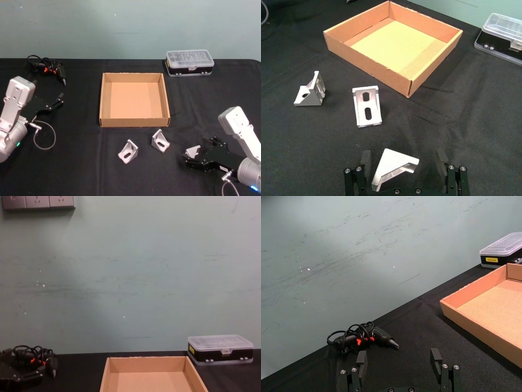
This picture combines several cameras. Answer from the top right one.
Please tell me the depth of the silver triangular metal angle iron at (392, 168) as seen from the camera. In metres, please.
0.164 metres

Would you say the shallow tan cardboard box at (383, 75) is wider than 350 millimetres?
nope

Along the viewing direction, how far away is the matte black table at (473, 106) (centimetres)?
26.7 centimetres

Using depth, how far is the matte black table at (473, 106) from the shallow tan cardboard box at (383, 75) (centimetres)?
15.8 centimetres

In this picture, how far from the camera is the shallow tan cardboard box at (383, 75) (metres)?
0.267 metres

